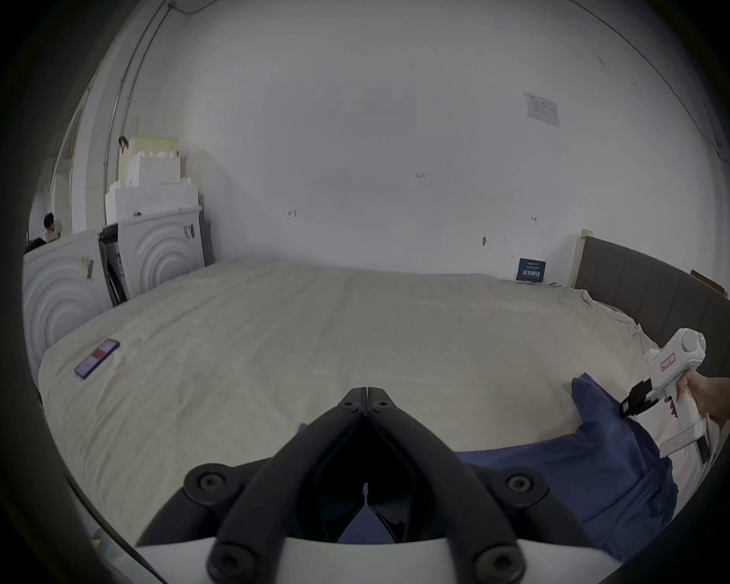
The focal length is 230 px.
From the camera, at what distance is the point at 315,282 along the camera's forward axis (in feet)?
2.696

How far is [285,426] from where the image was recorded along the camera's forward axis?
26.7cm

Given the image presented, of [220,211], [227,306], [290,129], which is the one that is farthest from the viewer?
[220,211]

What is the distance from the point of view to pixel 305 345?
1.474 feet

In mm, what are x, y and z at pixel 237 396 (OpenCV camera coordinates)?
(-207, 169, 301)

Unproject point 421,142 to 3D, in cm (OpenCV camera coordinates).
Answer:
(26.1, -68.8, 87.1)

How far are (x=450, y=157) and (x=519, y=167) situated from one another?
14.28 inches

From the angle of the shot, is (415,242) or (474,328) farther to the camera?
(415,242)

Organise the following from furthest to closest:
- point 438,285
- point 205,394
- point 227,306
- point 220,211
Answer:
point 220,211 > point 438,285 > point 227,306 > point 205,394

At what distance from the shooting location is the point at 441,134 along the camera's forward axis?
0.839 metres

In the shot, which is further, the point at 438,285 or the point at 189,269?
the point at 189,269

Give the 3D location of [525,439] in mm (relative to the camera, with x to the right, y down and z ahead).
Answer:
(239, 221, 230)

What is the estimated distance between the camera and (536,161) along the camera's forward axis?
78.0 cm

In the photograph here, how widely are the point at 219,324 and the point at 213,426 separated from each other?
314 mm

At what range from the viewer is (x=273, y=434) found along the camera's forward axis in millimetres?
251

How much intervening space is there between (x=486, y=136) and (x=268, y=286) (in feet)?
3.841

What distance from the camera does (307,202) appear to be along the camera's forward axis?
1.057 metres

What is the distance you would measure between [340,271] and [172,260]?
2.962ft

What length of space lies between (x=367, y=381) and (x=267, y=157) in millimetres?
1204

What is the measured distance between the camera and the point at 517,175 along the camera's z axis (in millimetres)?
833

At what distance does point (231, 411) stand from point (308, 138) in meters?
1.161

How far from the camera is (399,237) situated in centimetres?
104.8
